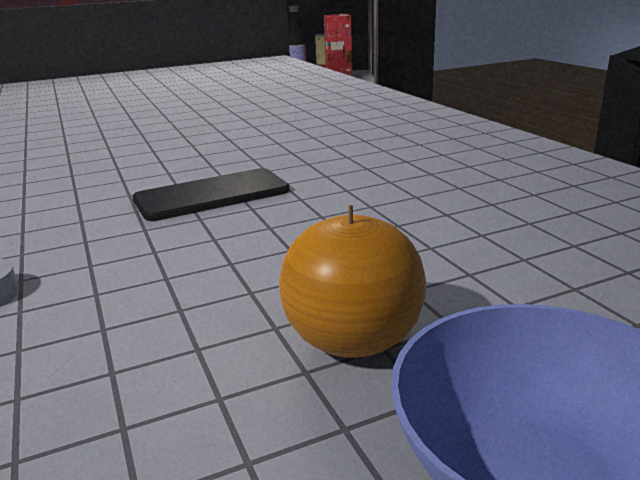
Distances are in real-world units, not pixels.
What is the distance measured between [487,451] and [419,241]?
0.753 feet

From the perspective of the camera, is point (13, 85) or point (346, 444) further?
point (13, 85)

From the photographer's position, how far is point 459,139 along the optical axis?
736 mm

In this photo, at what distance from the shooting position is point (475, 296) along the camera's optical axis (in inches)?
15.59

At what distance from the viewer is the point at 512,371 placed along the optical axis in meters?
0.30

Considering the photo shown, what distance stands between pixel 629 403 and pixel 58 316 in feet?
1.12

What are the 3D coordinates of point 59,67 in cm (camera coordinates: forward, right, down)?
(127.7, -56.3, -37.3)

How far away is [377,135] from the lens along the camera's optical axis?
768mm

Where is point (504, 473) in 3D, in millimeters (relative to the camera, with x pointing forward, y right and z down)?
(255, 80, 101)

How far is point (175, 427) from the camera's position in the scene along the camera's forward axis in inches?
11.59

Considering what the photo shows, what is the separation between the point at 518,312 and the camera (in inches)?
11.70

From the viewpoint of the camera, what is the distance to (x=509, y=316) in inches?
11.72

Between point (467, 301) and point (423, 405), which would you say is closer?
point (423, 405)

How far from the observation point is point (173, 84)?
1163 mm

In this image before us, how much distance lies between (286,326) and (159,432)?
0.11 m

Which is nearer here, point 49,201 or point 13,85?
point 49,201

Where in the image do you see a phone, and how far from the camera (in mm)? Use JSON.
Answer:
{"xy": [208, 194], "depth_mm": 570}

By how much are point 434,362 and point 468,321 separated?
0.093ft
